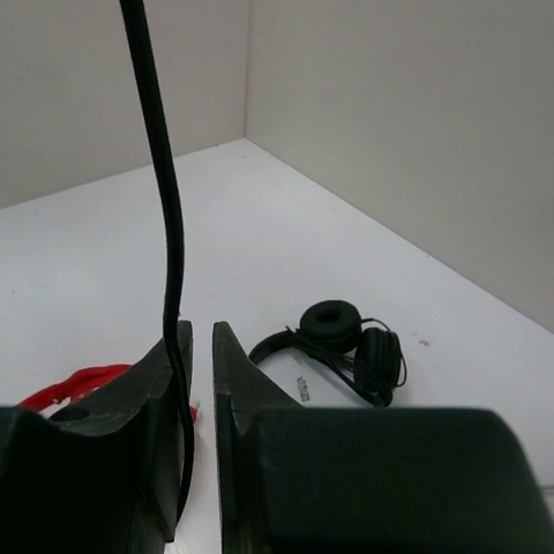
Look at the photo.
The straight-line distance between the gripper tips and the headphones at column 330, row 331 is 362 millimeters.
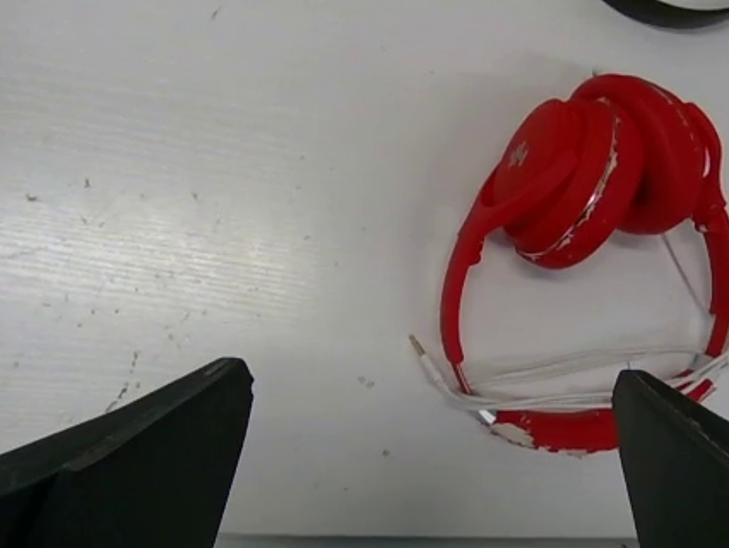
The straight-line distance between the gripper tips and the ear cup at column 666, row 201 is 239 millimeters.
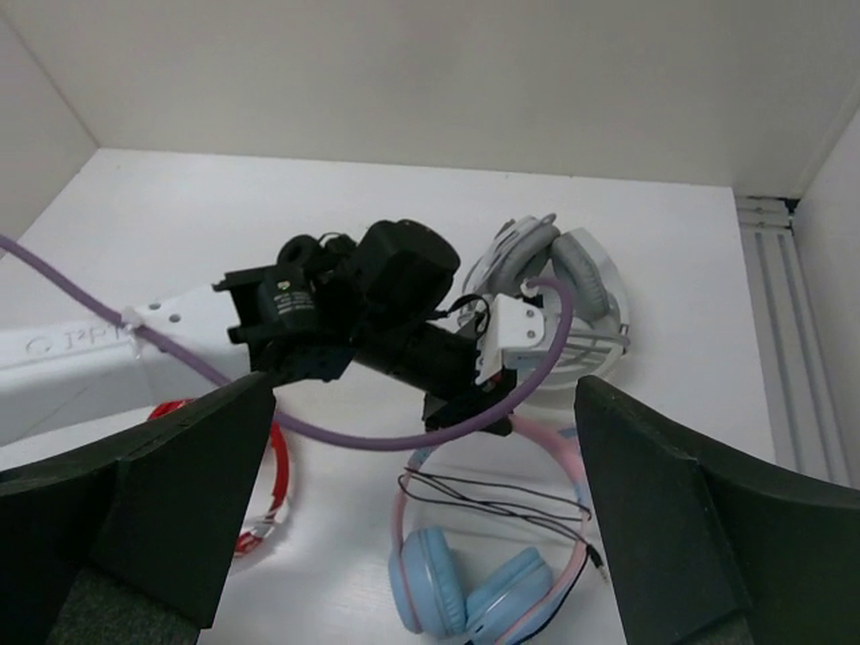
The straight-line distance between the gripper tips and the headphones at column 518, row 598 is 323 millimeters.
